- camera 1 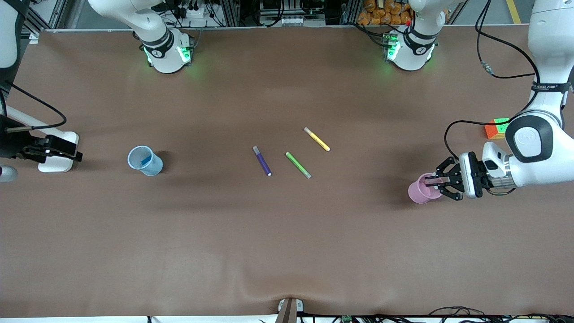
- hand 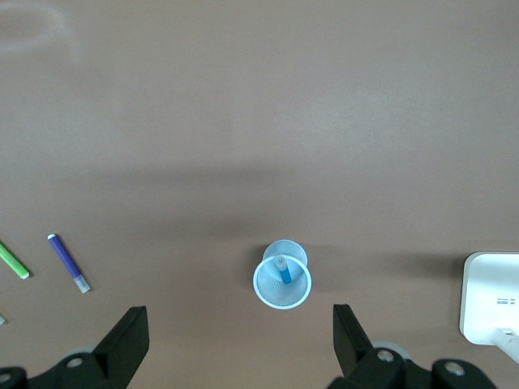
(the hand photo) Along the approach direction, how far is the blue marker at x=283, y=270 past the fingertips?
About 39.0 centimetres.
